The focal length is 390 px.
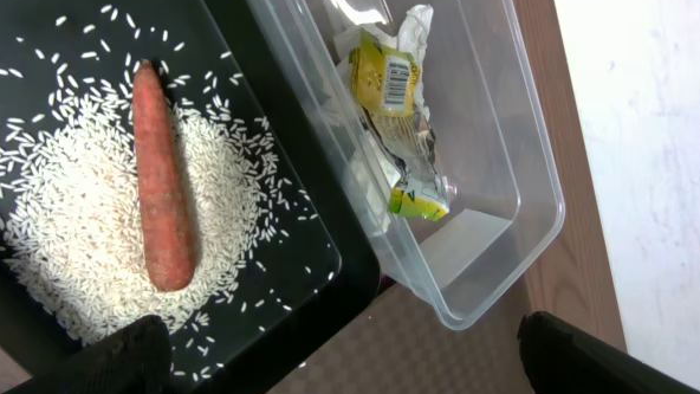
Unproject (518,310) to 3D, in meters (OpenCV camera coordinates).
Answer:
(0.192, 0.130, 0.440)

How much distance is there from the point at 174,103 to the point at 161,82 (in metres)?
0.014

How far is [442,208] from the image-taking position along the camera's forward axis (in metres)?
0.226

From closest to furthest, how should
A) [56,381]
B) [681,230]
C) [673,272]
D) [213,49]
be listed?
[56,381] < [213,49] < [681,230] < [673,272]

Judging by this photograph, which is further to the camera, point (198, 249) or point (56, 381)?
point (198, 249)

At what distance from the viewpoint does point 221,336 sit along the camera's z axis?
263 millimetres

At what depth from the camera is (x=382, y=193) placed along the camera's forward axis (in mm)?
199

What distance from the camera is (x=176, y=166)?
0.721ft

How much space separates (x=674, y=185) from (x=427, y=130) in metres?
0.338

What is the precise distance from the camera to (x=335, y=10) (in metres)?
0.277

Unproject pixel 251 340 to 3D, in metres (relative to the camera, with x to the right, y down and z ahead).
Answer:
(-0.072, 0.104, 0.276)

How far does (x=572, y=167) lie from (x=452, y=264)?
26.3cm

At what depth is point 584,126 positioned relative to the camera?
1.494ft

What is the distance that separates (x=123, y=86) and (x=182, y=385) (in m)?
0.194

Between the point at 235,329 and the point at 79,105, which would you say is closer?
the point at 79,105

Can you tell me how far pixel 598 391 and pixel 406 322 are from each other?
0.298 metres

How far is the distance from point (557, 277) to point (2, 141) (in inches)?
20.92

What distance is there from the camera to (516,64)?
258 millimetres

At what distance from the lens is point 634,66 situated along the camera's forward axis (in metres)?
0.383

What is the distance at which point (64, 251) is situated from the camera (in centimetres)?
21.0

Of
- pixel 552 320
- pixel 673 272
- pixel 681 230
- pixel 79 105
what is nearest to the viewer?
pixel 552 320

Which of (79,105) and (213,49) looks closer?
(79,105)

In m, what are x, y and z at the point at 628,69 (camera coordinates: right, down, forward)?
(0.279, -0.128, 0.388)
